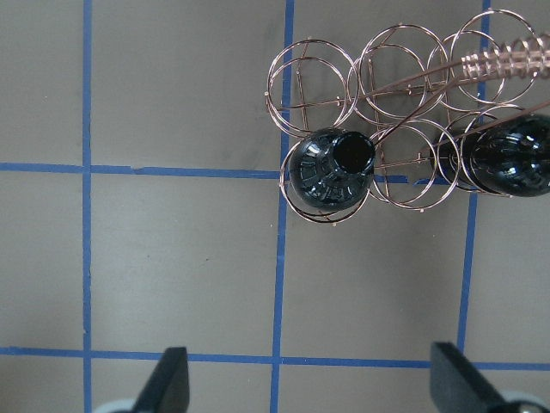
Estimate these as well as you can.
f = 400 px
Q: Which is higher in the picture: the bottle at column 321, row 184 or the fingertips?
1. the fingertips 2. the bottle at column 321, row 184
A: 2. the bottle at column 321, row 184
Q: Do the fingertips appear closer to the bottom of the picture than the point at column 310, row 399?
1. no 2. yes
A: 1. no
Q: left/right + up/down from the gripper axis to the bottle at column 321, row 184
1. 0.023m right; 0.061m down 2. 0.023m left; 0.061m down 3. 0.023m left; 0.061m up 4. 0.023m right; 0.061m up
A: 4. 0.023m right; 0.061m up
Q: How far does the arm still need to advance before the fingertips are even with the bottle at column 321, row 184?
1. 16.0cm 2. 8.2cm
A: 1. 16.0cm
